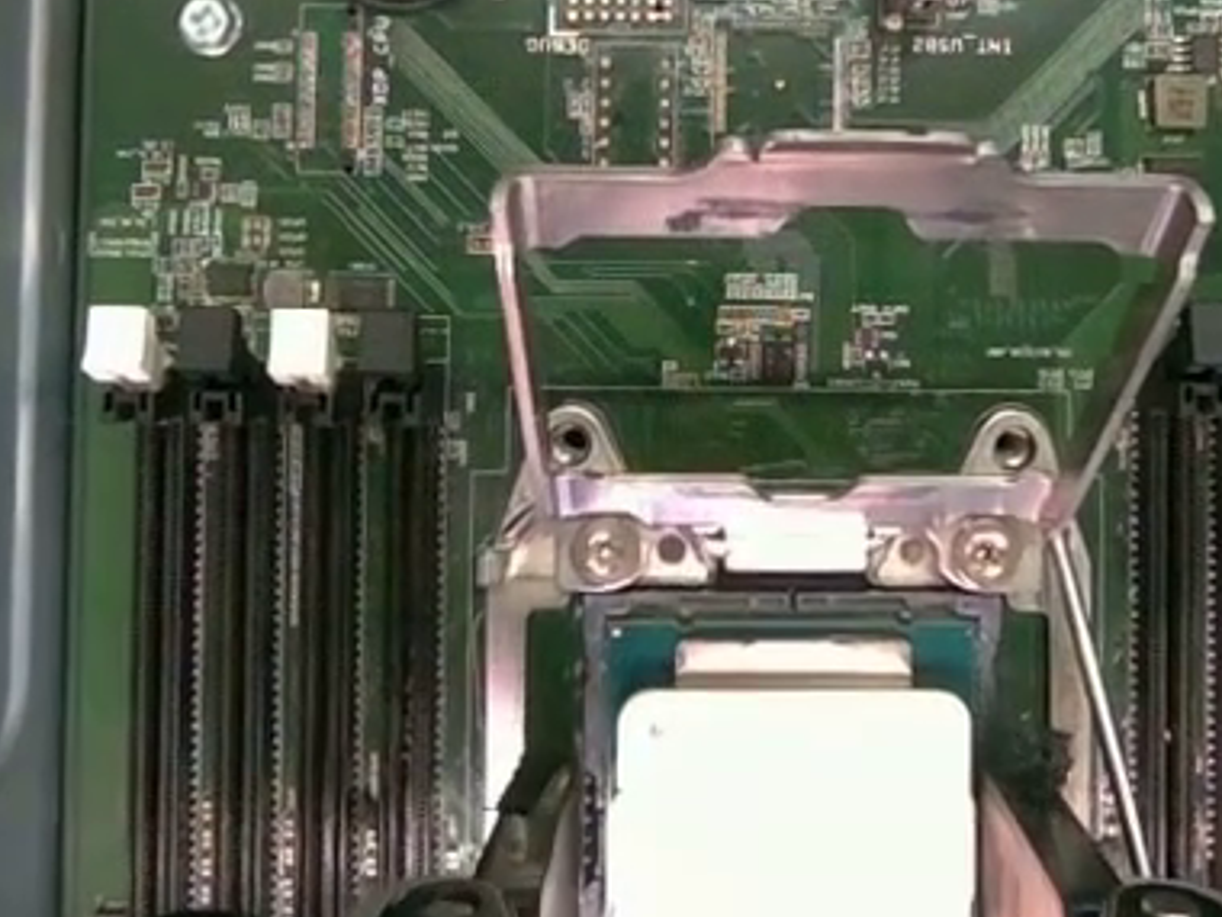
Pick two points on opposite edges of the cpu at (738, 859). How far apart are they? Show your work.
True size ~ 4.3 cm
Edges: (606, 859), (975, 859)
Apparent size = 975 - 606 = 369 px
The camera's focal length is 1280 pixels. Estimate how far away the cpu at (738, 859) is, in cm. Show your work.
Distance = focal length * true size / apparent size = 1280 * 4.3 / 369 = 14.9 cm
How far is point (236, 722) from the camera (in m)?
0.157
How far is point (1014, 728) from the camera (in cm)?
15.6
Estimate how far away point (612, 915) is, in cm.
14.6
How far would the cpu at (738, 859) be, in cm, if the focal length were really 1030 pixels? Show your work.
Distance = focal length * true size / apparent size = 1030 * 4.3 / 369 = 12.0 cm
